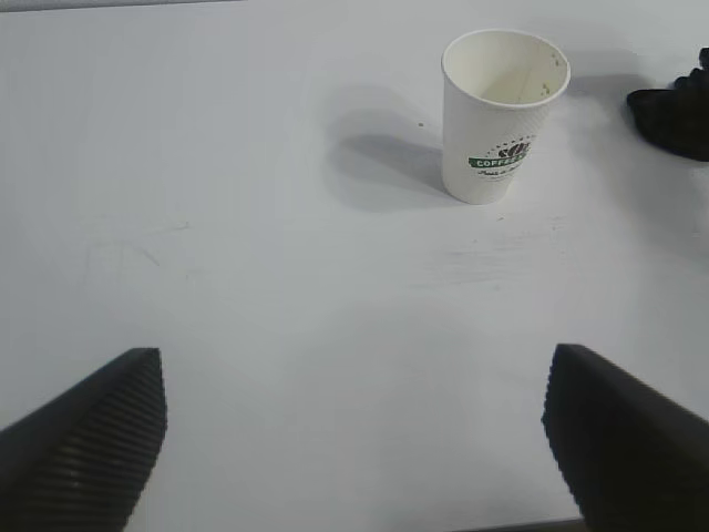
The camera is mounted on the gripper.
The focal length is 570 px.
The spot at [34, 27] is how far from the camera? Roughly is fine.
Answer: about 60 centimeters
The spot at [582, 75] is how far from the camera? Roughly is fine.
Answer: about 57 centimeters
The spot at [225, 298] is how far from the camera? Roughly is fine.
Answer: about 41 centimeters
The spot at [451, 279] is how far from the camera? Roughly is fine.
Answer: about 42 centimeters
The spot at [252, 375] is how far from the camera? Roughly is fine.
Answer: about 37 centimeters
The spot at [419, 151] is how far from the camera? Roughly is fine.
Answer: about 50 centimeters
